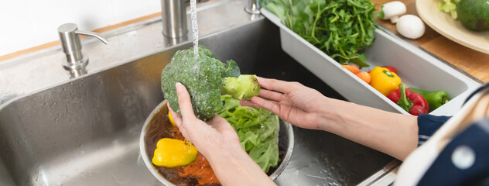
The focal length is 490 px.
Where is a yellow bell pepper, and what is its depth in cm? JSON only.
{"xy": [173, 153], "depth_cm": 100.9}
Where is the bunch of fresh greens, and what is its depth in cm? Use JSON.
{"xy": [254, 131], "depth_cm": 106.6}
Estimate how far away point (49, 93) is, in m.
1.013
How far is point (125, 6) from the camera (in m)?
1.204
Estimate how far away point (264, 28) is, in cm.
126.4
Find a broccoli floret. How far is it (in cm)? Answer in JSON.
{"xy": [199, 80], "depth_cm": 89.1}
